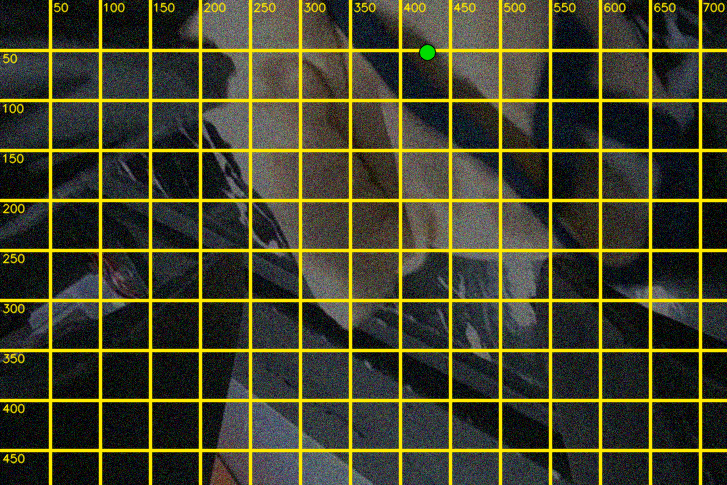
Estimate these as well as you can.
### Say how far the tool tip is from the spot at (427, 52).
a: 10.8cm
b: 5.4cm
b

